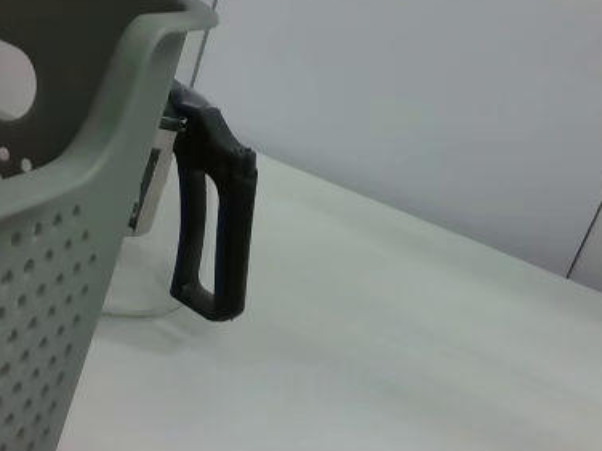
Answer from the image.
Please tell me whether the point at (95,378) or the point at (327,295) is farther from the camera.
Answer: The point at (327,295).
How much distance separates the camera from the point at (461,383) in millimeters?
Answer: 585 millimeters.
Is it the case that the point at (119,91) is closer to the camera than the point at (69,136)? Return a boolean.
Answer: True
When you look at this photo, can you tell me which of the two, the point at (108,21) or the point at (457,351), is positioned farther away from the camera that took it?
Answer: The point at (457,351).
Measure the straight-line distance from the point at (119,91) to the point at (69,136). Report lengths in millimeters.
Answer: 99 millimeters.
Distance of the point at (461,383) relative to the point at (95,378) in millimeters?
Answer: 233 millimeters.
How far is the point at (108,21) to the point at (457,351) in millimeters?
Answer: 378 millimeters.
